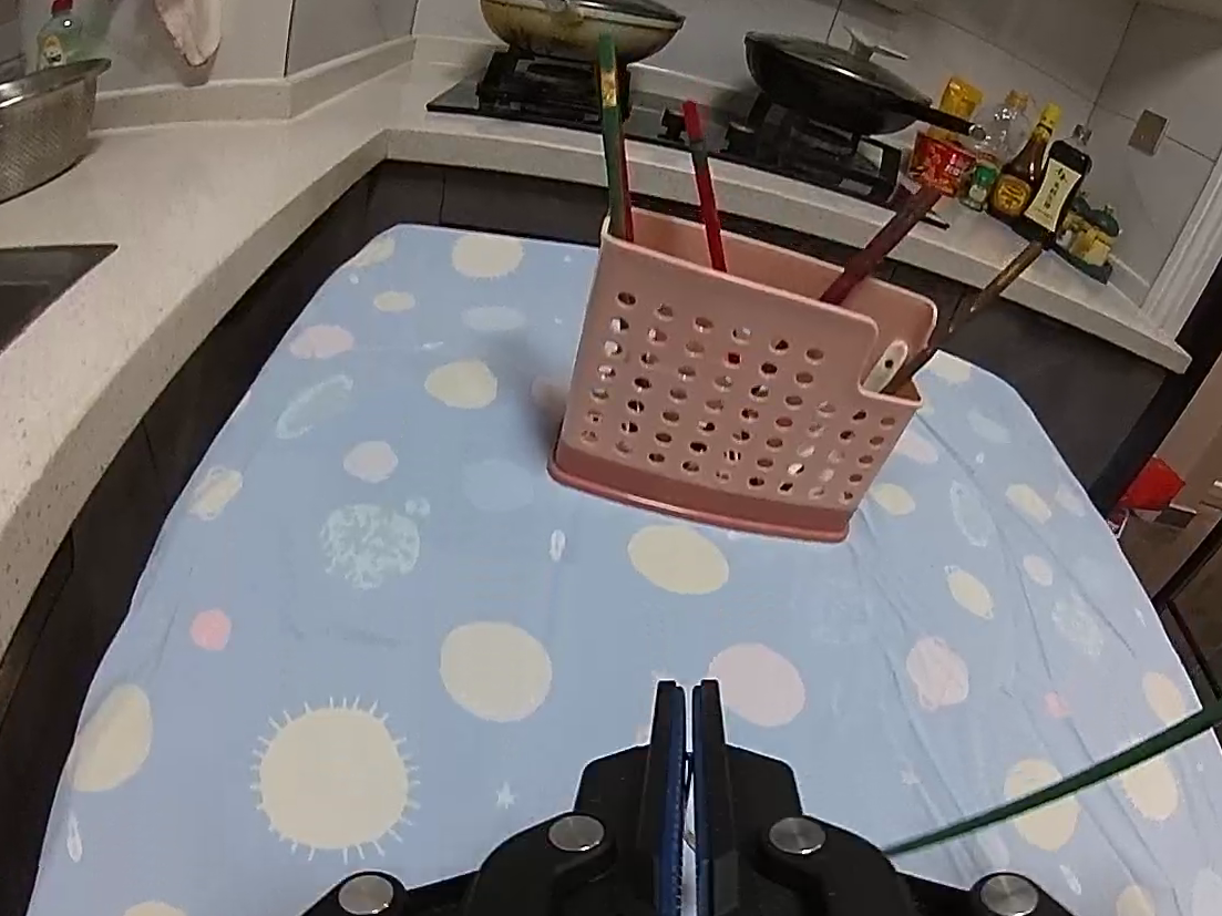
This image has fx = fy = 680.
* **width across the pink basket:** 0.18 metres
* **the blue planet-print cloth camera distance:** 0.27 metres
